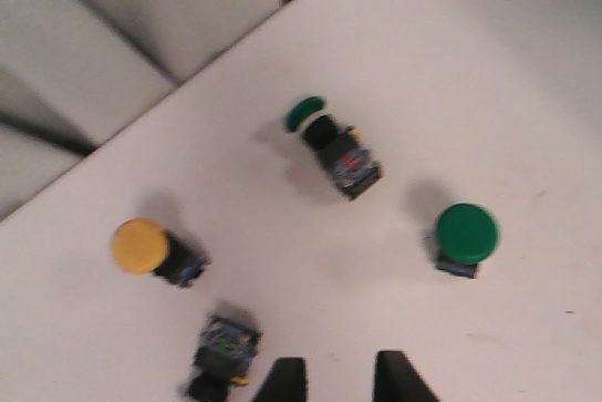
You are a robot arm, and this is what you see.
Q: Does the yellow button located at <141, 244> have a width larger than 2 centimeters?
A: yep
